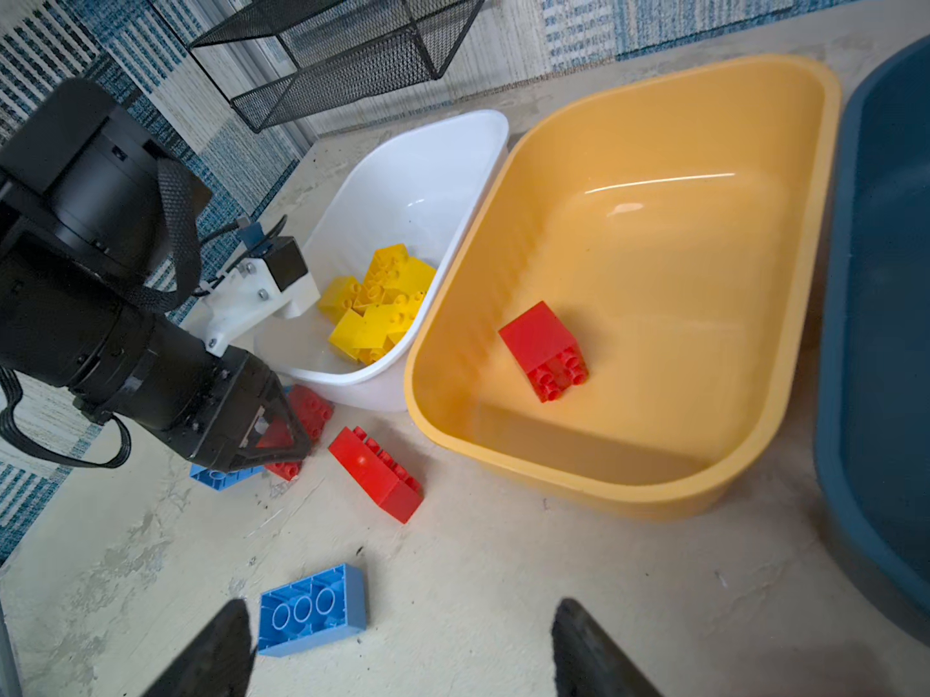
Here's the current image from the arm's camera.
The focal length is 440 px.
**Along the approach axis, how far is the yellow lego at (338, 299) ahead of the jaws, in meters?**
0.307 m more.

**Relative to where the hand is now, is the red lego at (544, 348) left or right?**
From what I can see, right.

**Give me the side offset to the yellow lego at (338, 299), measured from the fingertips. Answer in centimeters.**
5.8 cm to the left, roughly.

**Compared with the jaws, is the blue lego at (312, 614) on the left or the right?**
Left, as far as I can tell.

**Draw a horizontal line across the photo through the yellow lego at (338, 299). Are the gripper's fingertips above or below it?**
The gripper's fingertips appear below the yellow lego at (338, 299) in the photo.

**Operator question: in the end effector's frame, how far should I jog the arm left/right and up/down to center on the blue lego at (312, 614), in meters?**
Move 0.053 m to the left and 0.135 m down.

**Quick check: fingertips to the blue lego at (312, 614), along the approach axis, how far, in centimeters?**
Estimated 10.6 cm.

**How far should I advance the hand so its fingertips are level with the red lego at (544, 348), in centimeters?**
Close to 16.5 cm.

